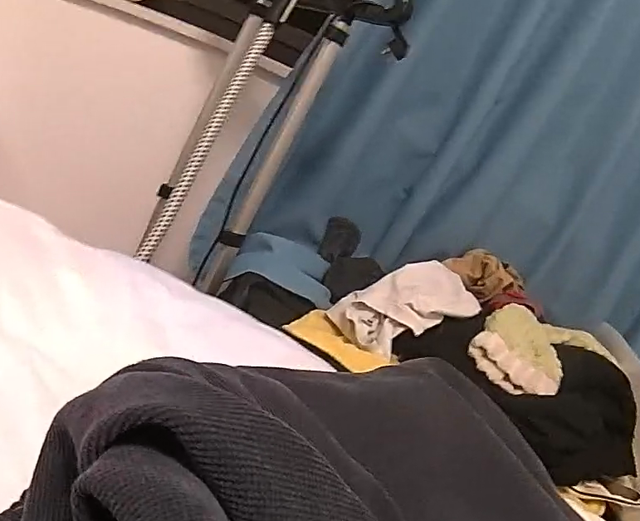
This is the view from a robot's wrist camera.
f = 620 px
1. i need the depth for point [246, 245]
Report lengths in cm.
124.6 cm
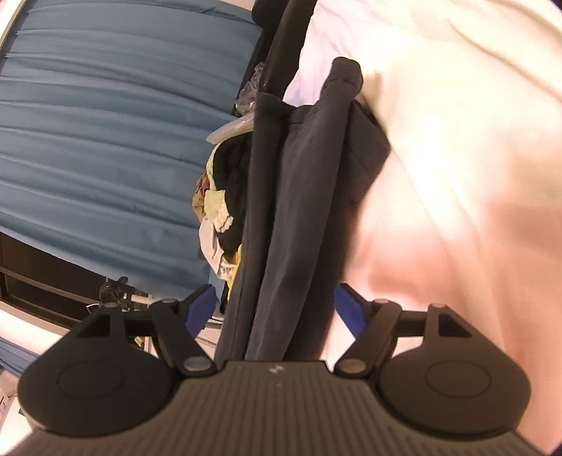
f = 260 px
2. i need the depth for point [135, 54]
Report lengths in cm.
106.7 cm
